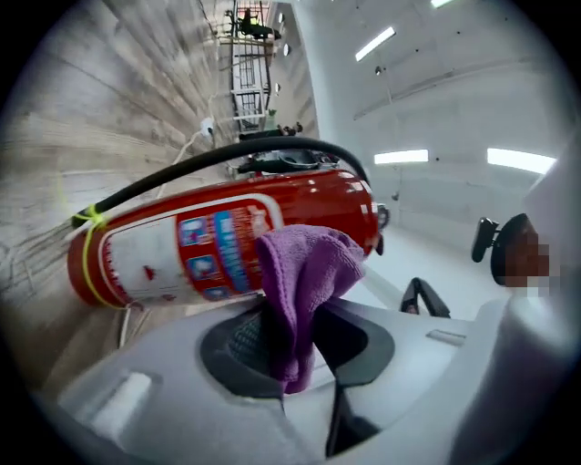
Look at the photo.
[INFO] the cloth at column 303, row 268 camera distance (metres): 0.09
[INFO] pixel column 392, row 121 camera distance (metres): 2.12
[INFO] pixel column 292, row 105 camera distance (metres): 3.43
